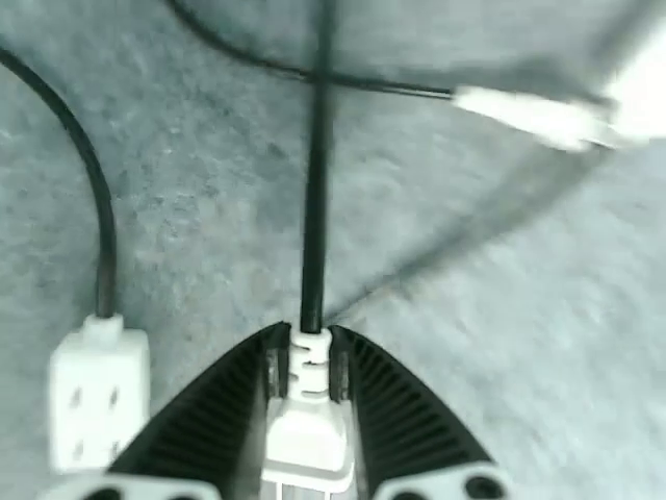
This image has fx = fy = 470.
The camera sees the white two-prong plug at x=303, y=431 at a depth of 126 millimetres.
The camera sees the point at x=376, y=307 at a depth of 174 millimetres.
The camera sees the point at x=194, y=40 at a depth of 143 millimetres.
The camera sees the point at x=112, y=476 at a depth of 73 millimetres.
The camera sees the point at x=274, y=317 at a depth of 173 millimetres.
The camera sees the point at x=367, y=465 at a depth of 84 millimetres.
